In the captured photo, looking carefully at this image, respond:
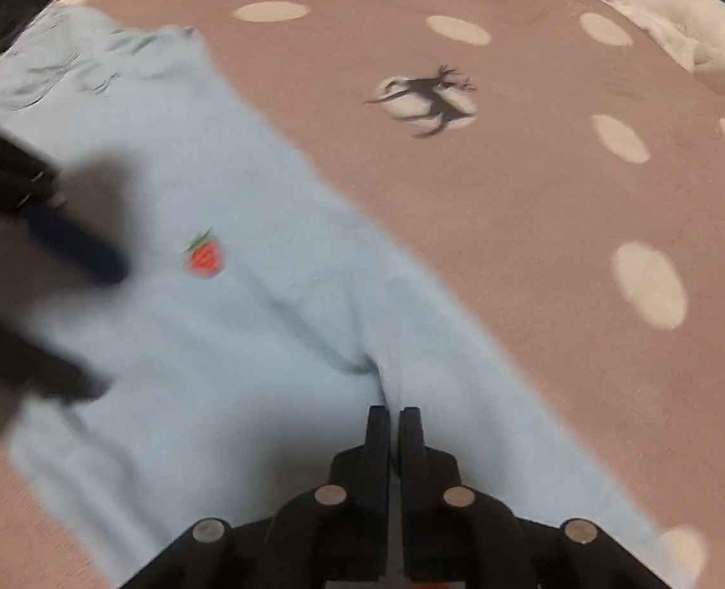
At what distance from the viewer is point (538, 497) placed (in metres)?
0.123

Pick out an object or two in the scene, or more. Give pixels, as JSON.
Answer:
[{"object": "white plush goose", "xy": [709, 36]}]

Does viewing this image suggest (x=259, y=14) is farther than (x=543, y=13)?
No

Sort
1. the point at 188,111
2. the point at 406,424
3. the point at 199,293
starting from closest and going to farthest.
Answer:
the point at 406,424
the point at 199,293
the point at 188,111

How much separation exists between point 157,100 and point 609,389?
1.001ft

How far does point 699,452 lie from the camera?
0.485ft

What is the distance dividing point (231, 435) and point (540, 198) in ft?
0.695

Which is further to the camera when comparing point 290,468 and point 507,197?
point 507,197

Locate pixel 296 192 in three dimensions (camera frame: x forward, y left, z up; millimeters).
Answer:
(169, 30, 45)

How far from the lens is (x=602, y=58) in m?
0.310

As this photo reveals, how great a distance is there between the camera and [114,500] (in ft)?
0.329

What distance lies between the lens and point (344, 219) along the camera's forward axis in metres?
0.164

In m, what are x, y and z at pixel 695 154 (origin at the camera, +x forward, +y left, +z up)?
(0.271, -0.333, 0.153)

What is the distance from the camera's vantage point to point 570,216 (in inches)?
8.49

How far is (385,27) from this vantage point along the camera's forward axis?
30.8 centimetres

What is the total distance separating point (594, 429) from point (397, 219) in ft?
0.454

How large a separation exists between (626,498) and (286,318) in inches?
6.50

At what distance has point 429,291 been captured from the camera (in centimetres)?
15.4
